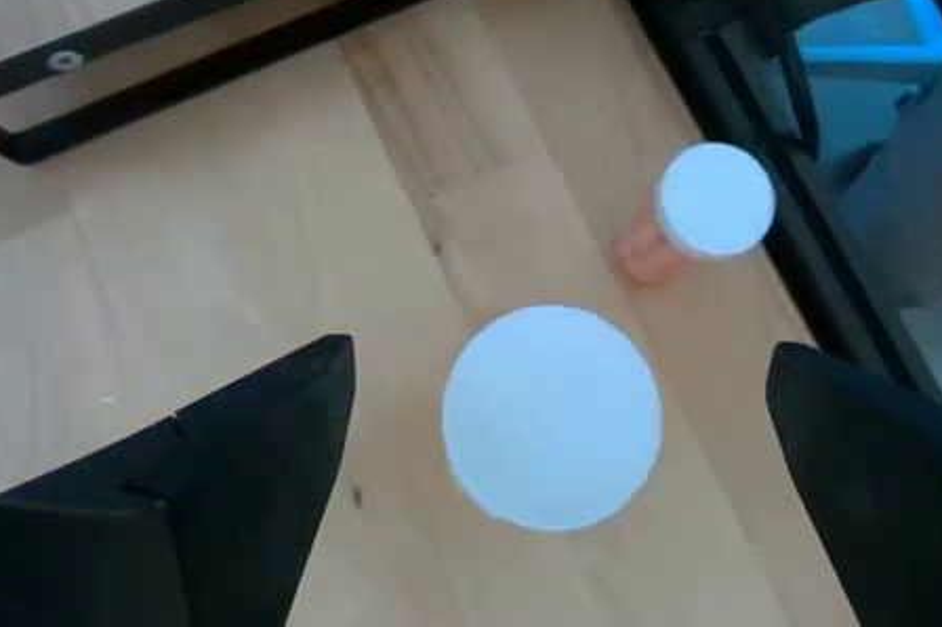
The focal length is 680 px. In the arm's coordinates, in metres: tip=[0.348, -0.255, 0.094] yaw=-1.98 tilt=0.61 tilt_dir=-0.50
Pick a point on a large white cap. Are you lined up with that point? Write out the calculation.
Large white cap: pixel (551, 415)
Spot straight below the gripper: (544, 386)
Gap right in the image ≈ 0.001 m
Gap up in the image ≈ -0.006 m
Image right, in the arm's axes = (cos(yaw), sin(yaw)) = (cos(-1.98), sin(-1.98)) = (-0.398, -0.917)
Image up, in the arm's axes = (-sin(yaw), cos(yaw)) = (0.917, -0.398)
Move = gap right · image right + gap up · image up = 0.001 · (-0.398, -0.917) + (-0.006) · (0.917, -0.398) = (-0.006, 0.001) m
New position = tip + move = (0.348, -0.255) + (-0.006, 0.001) = (0.342, -0.254) m
Distance to move = √((-0.006)² + 0.001²) = 0.006 m
Lined up (within 0.02 m)? 0.006 < 0.02, so yes
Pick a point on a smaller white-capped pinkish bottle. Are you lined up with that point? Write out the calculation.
Smaller white-capped pinkish bottle: pixel (697, 215)
Spot straight below the gripper: (544, 386)
Gap right in the image ≈ 0.035 m
Gap up in the image ≈ 0.037 m
Image right, in the arm's axes = (cos(yaw), sin(yaw)) = (cos(-1.98), sin(-1.98)) = (-0.398, -0.917)
Image up, in the arm's axes = (-sin(yaw), cos(yaw)) = (0.917, -0.398)
Move = gap right · image right + gap up · image up = 0.035 · (-0.398, -0.917) + 0.037 · (0.917, -0.398) = (0.020, -0.047) m
New position = tip + move = (0.348, -0.255) + (0.020, -0.047) = (0.368, -0.302) m
Distance to move = √(0.020² + (-0.047)²) = 0.051 m
Lined up (within 0.02 m)? 0.051 ≥ 0.02, so no
